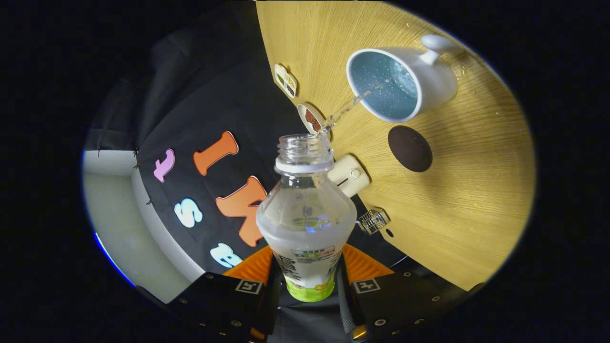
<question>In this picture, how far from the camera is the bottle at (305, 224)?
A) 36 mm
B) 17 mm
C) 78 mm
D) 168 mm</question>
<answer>C</answer>
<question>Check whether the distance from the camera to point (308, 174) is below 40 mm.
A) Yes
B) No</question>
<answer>B</answer>
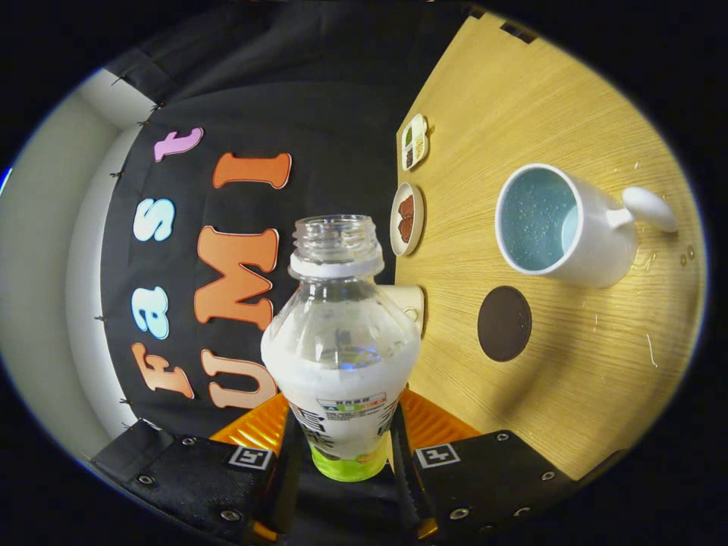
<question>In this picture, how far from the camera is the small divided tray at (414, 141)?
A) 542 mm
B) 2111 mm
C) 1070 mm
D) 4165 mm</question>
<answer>A</answer>
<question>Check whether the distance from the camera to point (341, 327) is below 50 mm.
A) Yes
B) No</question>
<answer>B</answer>
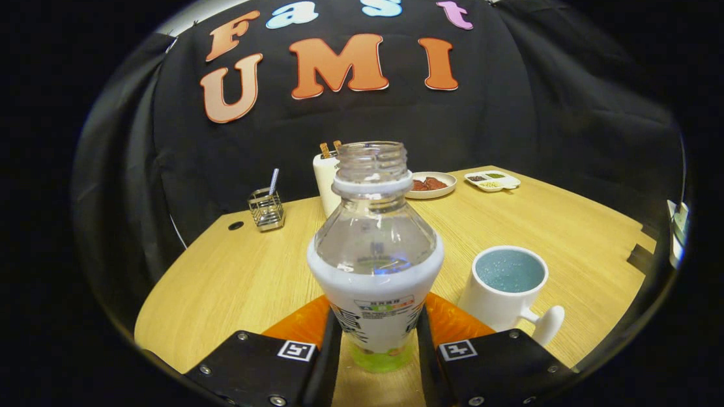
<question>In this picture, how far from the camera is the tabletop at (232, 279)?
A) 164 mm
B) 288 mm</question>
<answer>B</answer>
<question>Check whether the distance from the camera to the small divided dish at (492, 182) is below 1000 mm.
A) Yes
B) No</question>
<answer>A</answer>
